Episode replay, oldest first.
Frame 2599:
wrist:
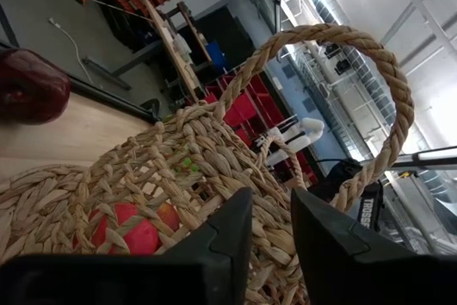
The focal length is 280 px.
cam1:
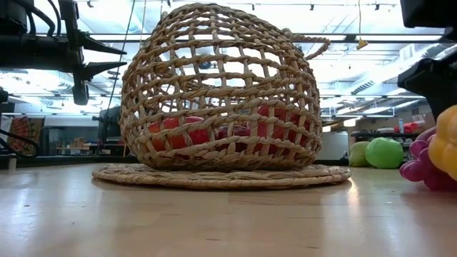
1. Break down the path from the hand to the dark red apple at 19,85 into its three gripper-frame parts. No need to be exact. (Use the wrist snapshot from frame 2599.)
9 in left; 1 in up; 7 in forward.
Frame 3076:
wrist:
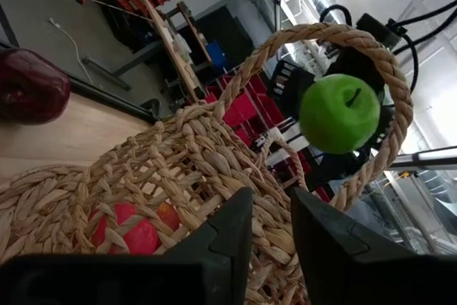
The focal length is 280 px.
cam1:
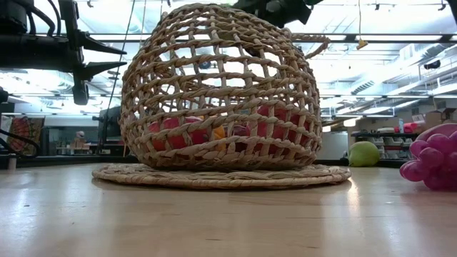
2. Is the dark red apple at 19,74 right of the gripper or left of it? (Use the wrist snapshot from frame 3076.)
Left.
